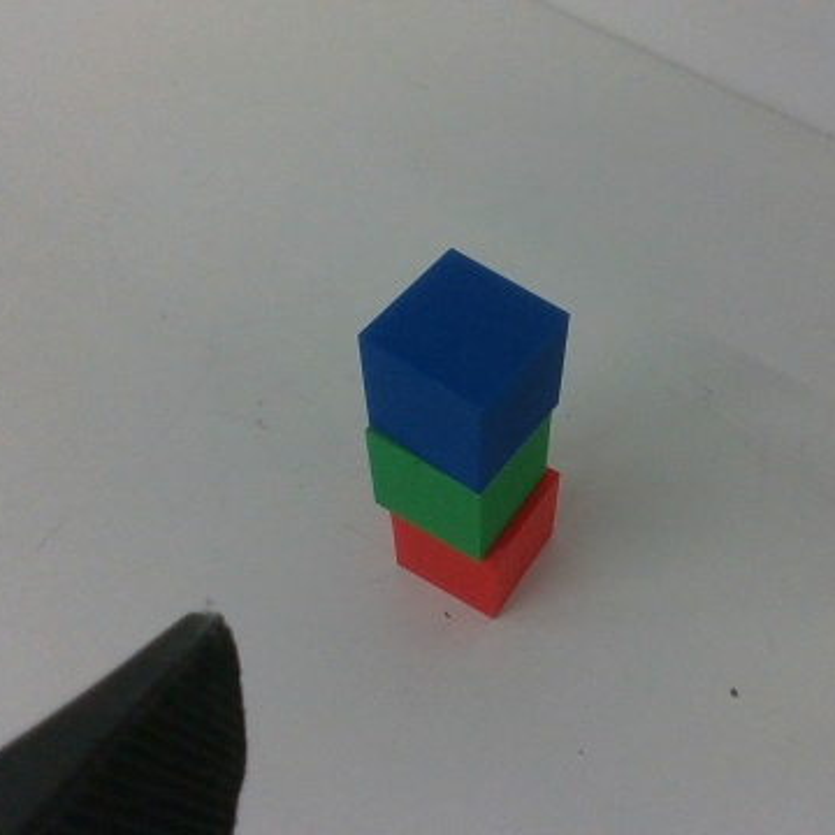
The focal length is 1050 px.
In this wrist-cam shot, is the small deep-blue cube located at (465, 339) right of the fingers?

No

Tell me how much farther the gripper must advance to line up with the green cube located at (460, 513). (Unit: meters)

0.245 meters

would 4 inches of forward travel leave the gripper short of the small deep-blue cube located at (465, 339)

Yes

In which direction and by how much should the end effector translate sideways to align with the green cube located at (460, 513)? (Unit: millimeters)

24 millimeters to the left

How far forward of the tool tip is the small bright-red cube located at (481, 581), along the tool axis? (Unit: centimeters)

27.5 centimeters

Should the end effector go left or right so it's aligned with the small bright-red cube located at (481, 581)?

Left

